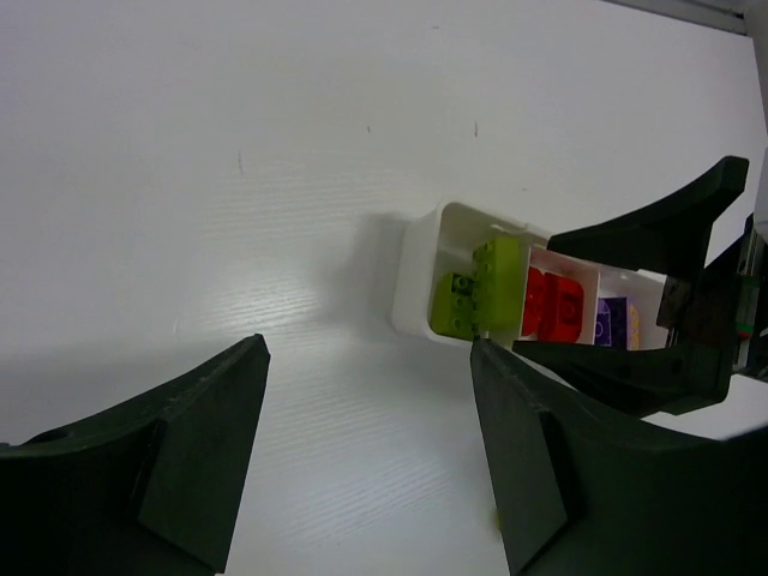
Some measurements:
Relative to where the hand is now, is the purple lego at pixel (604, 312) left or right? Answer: I'm going with right.
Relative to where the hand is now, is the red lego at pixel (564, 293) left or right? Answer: I'm going with right.
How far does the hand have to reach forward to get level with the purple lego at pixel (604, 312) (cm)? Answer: Close to 17.7 centimetres.
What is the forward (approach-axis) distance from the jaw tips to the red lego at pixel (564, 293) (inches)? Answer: 7.0 inches.
